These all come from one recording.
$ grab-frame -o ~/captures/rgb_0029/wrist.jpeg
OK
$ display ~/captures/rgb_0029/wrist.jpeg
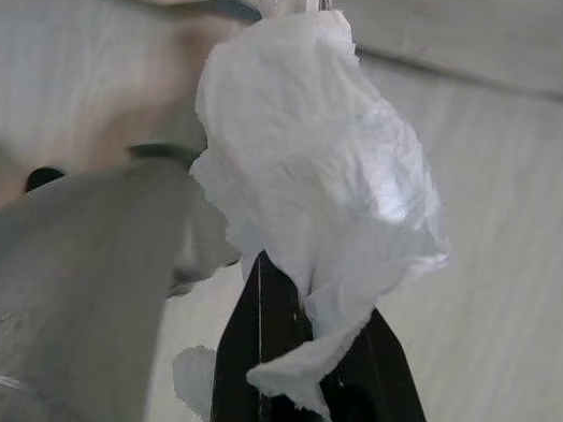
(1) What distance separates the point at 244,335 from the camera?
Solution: Approx. 0.072 metres
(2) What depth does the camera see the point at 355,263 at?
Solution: Approx. 0.077 metres
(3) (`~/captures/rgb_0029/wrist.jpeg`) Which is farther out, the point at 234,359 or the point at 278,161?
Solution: The point at 278,161
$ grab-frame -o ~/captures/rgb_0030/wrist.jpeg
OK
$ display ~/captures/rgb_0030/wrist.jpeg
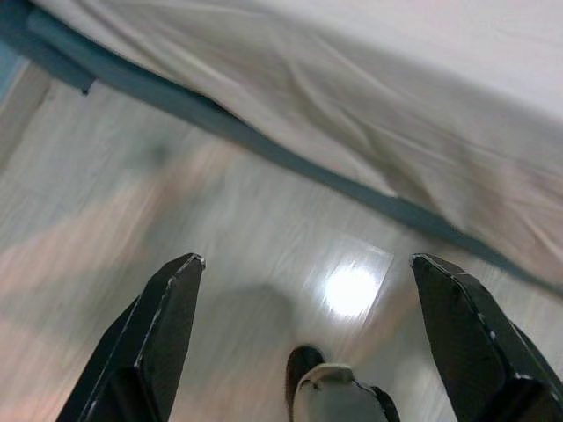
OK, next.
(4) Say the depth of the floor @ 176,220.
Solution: Approx. 0.655 metres
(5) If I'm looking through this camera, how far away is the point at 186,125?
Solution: Approx. 0.687 metres
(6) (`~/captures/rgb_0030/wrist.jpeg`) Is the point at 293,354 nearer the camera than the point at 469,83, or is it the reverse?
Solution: The point at 469,83
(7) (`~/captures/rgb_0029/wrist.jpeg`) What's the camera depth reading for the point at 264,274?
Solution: Approx. 0.085 metres
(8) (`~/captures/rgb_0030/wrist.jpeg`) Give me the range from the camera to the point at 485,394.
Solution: Approx. 0.072 metres
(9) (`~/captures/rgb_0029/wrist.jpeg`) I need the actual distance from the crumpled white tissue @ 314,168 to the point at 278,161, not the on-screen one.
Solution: Approx. 0.010 metres
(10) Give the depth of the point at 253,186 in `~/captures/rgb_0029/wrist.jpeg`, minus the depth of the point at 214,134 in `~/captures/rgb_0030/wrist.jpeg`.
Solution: -0.580 metres
